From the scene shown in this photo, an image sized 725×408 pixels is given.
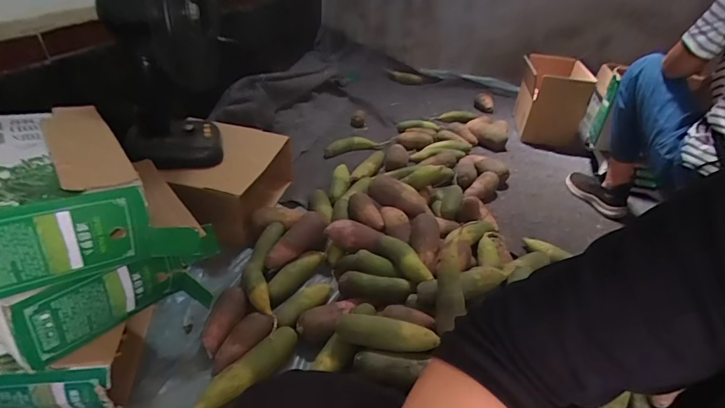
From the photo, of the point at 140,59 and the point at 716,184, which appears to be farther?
the point at 140,59

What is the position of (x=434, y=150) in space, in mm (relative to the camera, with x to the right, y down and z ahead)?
(276, -206, 1551)

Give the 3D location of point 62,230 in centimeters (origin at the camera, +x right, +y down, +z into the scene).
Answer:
(-41.4, 3.6, 55.9)

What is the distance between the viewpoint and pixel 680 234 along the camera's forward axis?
209 millimetres

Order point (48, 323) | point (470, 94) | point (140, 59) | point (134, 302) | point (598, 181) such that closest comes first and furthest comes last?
point (48, 323)
point (134, 302)
point (140, 59)
point (598, 181)
point (470, 94)

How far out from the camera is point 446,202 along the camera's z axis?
119.8cm

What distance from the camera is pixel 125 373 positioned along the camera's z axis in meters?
0.785

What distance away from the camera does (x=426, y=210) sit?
1183 mm

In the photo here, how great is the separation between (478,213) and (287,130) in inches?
39.32

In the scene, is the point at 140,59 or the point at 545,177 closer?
the point at 140,59

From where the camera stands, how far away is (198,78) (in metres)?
1.014

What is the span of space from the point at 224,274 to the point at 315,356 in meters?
0.348

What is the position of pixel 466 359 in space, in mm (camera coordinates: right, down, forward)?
(68, 102, 265)

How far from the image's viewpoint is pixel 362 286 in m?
0.901

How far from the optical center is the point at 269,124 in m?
1.765

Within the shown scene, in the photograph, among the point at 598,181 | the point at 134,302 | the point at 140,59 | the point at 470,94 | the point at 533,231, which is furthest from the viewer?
the point at 470,94

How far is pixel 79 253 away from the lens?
590 millimetres

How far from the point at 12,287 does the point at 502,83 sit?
2.469 meters

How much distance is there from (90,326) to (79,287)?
0.085 meters

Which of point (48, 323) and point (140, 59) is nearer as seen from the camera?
point (48, 323)

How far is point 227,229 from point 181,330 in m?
0.271

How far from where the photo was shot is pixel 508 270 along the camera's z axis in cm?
92.6

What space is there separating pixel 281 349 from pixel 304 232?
12.62 inches
